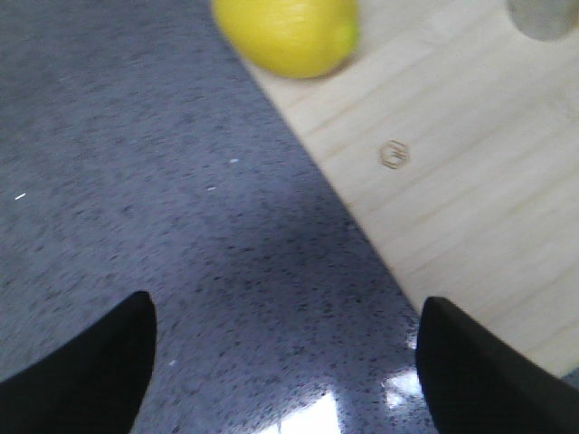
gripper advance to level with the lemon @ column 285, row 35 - 14.3 cm.
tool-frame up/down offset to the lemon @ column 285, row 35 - 7.0 cm up.
